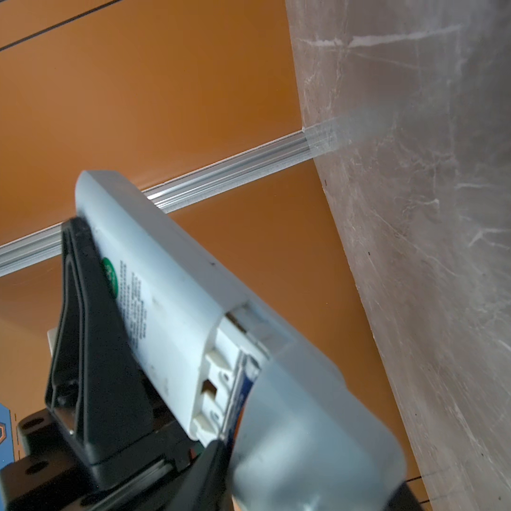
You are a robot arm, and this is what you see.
(1) If the image is turned a quarter turn counterclockwise, does the remote at (x=165, y=303) end up higher or lower than the batteries at (x=247, y=380)?
Solution: lower
(2) On a slide of this picture viewed from its reverse side, which way from the remote at (x=165, y=303) is the batteries at (x=247, y=380), left or right?
Solution: left
